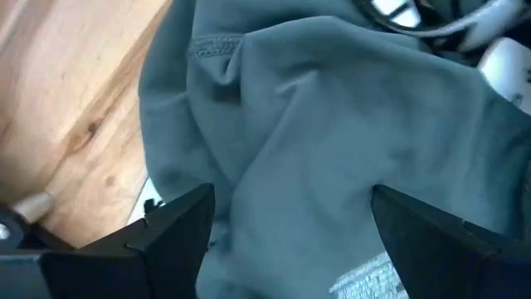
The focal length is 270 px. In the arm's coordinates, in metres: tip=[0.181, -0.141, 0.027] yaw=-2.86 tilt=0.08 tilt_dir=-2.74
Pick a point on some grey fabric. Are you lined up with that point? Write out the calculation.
Grey fabric: pixel (315, 142)
Going straight down, the gripper lands at: (290, 193)
Gap right in the image ≈ 0.010 m
Gap up in the image ≈ 0.022 m
Image right, in the arm's axes = (cos(yaw), sin(yaw)) = (cos(-2.86), sin(-2.86)) = (-0.961, -0.278)
Image up, in the arm's axes = (-sin(yaw), cos(yaw)) = (0.278, -0.961)
Move = gap right * image right + gap up * image up = 0.010 * (-0.961, -0.278) + 0.022 * (0.278, -0.961) = (-0.003, -0.024) m
Target = tip + move = (0.181, -0.141) + (-0.003, -0.024) = (0.178, -0.165) m
Length of the move = sqrt((-0.003)^2 + (-0.024)^2) = 0.024 m
Lined up (within 0.02 m)? 0.024 >= 0.02, so no
